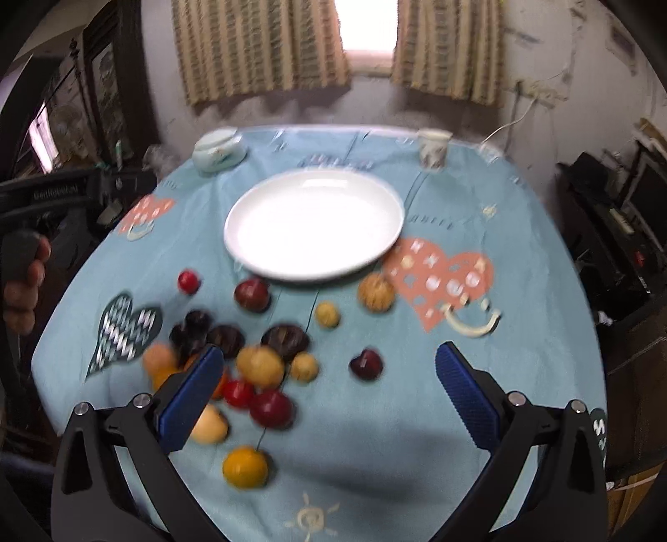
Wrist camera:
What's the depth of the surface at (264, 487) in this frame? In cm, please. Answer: 15.9 cm
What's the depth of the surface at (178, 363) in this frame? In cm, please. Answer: 23.4 cm
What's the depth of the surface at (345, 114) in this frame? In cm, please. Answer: 103.6 cm
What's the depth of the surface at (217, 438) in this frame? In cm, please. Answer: 17.7 cm
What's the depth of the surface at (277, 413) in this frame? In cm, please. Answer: 18.3 cm
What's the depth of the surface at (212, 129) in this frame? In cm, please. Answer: 120.4 cm
